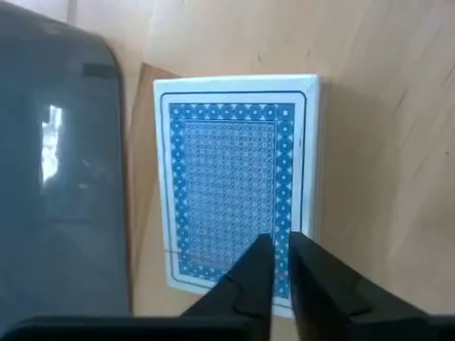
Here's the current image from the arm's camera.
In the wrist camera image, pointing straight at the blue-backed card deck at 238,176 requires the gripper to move up.
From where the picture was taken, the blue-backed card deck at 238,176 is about 0.126 m away.
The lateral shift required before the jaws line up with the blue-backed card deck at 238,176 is 0.015 m left.
